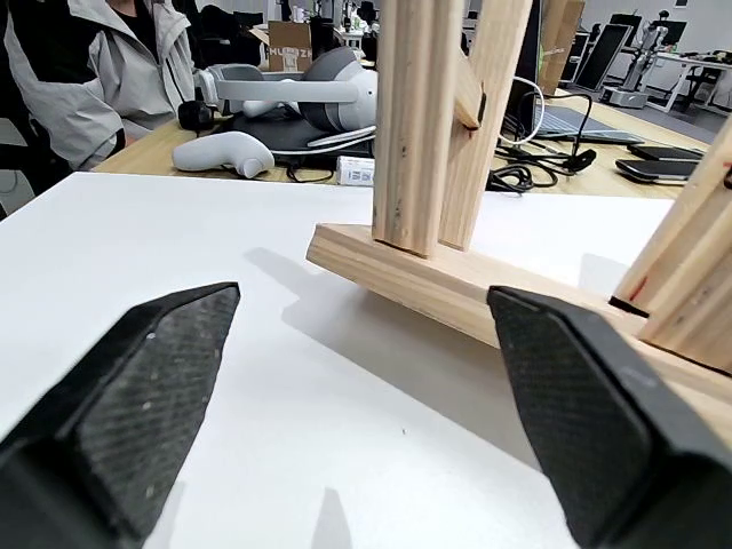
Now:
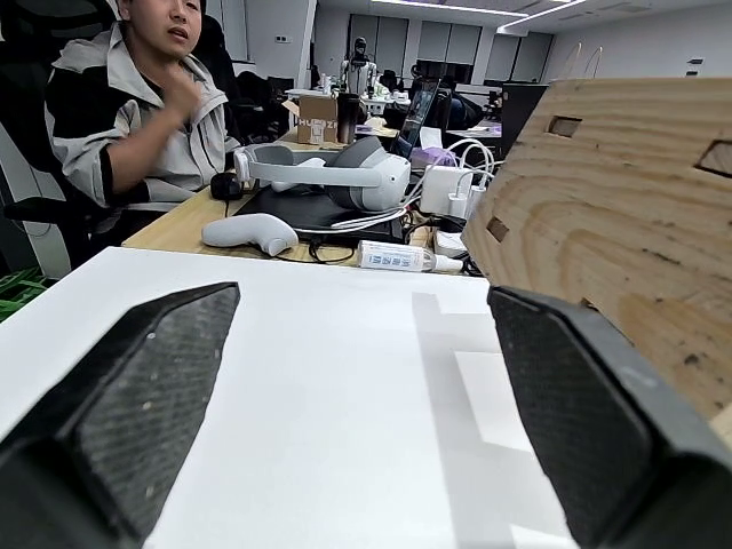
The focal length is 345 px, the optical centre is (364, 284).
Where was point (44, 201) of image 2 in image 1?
[6, 148]
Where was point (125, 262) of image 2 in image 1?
[91, 187]
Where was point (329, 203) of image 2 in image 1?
[306, 126]
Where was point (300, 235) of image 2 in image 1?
[276, 157]
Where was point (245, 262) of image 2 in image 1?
[219, 184]
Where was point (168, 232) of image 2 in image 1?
[137, 160]
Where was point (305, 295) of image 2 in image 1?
[284, 210]
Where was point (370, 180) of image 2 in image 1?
[345, 94]
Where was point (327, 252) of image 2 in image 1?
[306, 174]
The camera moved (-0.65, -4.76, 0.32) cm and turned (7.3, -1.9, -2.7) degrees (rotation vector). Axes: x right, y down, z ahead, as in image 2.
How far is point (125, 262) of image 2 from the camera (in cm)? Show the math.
Same point in image 1: (91, 187)
Lens distortion: small
Without the rotation = (91, 187) rotated by (-7.3, 1.9, 2.7) degrees = (120, 223)
Disparity in y = 223 - 262 = -39 px
Pixels from centre = 223 - 284 = -61 px
Depth = (focal length · move down - pixels from centre · move ahead) / disparity = (345 · (-4.76) - (-61) · 0.32) / (-39) = (-1642.2 - (-19.52)) / (-39) = -1622.68 / (-39) = 41.6 cm
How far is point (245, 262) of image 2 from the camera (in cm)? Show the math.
Same point in image 1: (219, 184)
Lens distortion: small
Without the rotation = (219, 184) rotated by (-7.3, 1.9, 2.7) degrees = (240, 225)
Disparity in y = 225 - 262 = -37 px
Pixels from centre = 225 - 284 = -59 px
Depth = (focal length · move down - pixels from centre · move ahead) / disparity = (345 · (-4.76) - (-59) · 0.32) / (-37) = (-1642.2 - (-18.88)) / (-37) = -1623.32 / (-37) = 43.9 cm
